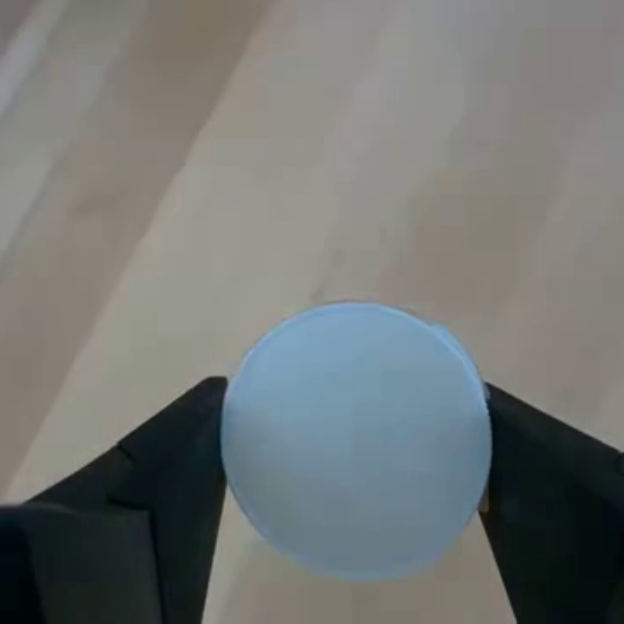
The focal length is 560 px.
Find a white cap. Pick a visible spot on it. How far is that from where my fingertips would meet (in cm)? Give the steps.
Where the fingertips would meet: pixel (353, 415), depth ≈ 11.0 cm
White cap: pixel (356, 415), depth ≈ 9.0 cm
Forward = object depth − fingertip depth = 9.0 − 11.0 = -2.0 cm
Right of the fingertips ≈ -0.1 cm
Down from the fingertips ≈ -0.3 cm
Total distance = √(forward² + right² + down²) = √((-2.0)² + (-0.1)² + (-0.3)²) = 2.0 cm
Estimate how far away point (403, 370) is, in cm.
9.0
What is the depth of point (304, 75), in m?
0.234
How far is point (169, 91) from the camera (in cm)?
23.5
